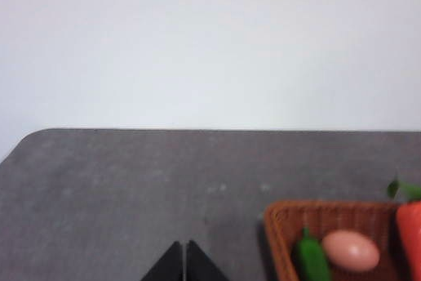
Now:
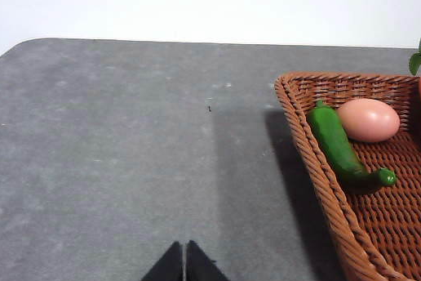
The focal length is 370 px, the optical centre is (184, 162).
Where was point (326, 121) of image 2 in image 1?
[312, 258]
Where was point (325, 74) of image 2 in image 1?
[311, 204]
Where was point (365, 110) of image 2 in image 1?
[347, 244]
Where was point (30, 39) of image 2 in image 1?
[36, 131]
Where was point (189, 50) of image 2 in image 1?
[186, 140]
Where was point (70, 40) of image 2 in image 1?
[74, 131]
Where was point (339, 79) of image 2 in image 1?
[324, 209]
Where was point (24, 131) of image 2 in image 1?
[34, 260]
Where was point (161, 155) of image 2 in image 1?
out of view
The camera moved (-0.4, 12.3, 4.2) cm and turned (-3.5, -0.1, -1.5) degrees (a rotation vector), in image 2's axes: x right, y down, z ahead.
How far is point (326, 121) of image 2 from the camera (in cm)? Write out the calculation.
Same point in image 1: (312, 258)
Lens distortion: small
Without the rotation = (312, 258) rotated by (3.5, 0.1, 1.5) degrees = (309, 238)
Shift in y = 238 − 121 = 117 px
Pixels from centre = 238 − 162 = 76 px
Depth = (focal length × move down − pixels from centre × move ahead) / shift = (370 × 12.3 − 76 × 4.2) / 117 = (4551 − 319.2) / 117 = 4231.8 / 117 = 36.2 cm
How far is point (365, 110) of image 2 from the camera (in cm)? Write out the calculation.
Same point in image 1: (347, 244)
Lens distortion: small
Without the rotation = (347, 244) rotated by (3.5, 0.1, 1.5) degrees = (344, 225)
Shift in y = 225 − 110 = 115 px
Pixels from centre = 225 − 162 = 63 px
Depth = (focal length × move down − pixels from centre × move ahead) / shift = (370 × 12.3 − 63 × 4.2) / 115 = (4551 − 264.6) / 115 = 4286.4 / 115 = 37.3 cm
